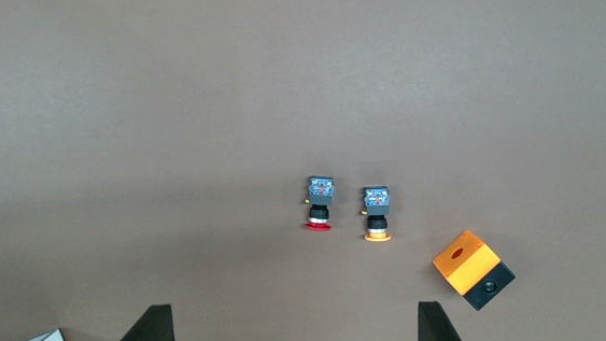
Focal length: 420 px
Question: What distance along the pointing axis separates the jaws from the orange cube seen at column 470, row 268? No need to be exact.
Answer: Looks like 15 inches.

Question: Lateral offset direction of the orange cube seen at column 470, row 268 relative to the TCP: left or right?
Answer: Going by the photo, right.

